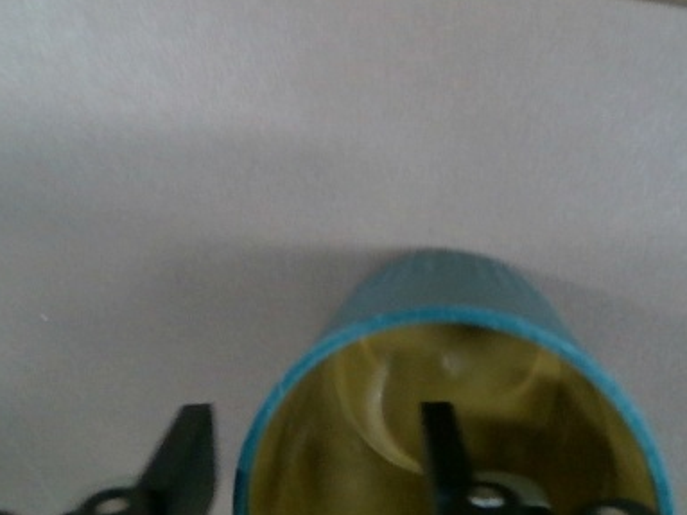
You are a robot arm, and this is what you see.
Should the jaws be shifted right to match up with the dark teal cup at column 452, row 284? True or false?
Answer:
True
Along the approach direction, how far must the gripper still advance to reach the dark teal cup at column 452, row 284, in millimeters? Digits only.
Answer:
11
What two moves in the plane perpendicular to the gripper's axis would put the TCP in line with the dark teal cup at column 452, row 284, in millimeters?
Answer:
right: 33 / up: 34
